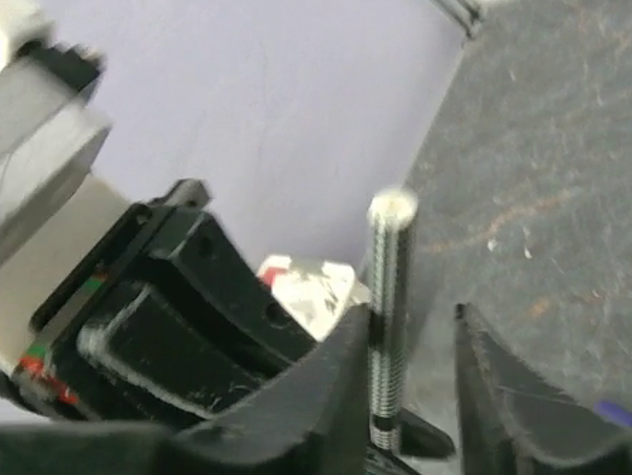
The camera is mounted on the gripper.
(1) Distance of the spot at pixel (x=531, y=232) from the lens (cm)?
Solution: 51.0 centimeters
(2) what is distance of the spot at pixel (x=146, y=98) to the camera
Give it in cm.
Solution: 66.5 centimeters
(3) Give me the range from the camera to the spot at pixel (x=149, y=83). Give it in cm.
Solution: 66.5 centimeters
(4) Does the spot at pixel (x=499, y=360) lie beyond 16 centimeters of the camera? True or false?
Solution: false
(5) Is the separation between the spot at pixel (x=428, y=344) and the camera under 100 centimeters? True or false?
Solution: true
